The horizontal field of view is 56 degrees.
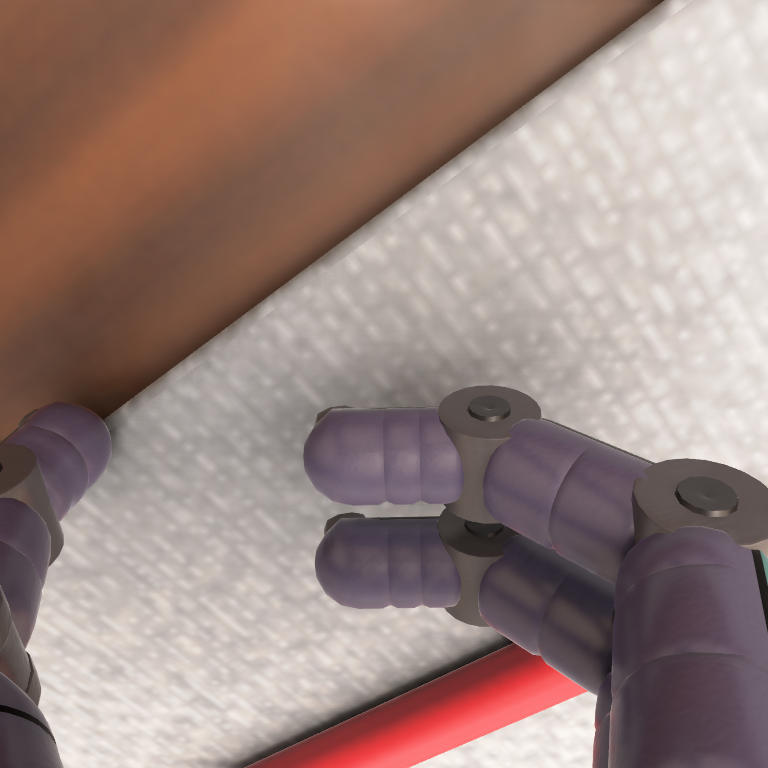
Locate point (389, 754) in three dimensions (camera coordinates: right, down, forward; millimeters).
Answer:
(1, 61, 118)

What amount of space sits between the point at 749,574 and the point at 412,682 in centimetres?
8.4

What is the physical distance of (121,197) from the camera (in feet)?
0.293

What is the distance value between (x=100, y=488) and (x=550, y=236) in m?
0.071

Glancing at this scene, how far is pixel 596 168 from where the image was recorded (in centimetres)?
8.1

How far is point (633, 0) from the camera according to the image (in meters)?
0.079

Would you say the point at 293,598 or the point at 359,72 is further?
the point at 293,598

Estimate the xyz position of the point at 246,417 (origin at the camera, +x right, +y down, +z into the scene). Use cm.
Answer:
(-1.9, 0.5, 9.7)

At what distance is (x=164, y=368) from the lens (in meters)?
0.101

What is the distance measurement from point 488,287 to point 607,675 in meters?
0.045

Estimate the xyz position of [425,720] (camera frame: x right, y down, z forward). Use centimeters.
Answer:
(0.7, 5.4, 11.6)

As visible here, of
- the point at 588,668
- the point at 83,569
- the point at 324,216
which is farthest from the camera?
the point at 83,569

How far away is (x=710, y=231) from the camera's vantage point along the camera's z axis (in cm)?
8.4

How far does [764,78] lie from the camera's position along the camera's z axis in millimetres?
76

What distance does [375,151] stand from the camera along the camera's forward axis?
0.086m

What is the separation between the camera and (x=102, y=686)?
12.4 cm

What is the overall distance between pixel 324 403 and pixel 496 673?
0.174ft

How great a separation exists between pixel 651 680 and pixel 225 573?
0.255 feet

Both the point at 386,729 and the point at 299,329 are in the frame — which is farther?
the point at 386,729

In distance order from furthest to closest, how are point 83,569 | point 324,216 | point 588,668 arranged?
point 83,569, point 324,216, point 588,668

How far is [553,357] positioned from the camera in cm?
9.2

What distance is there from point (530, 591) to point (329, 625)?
0.172 ft
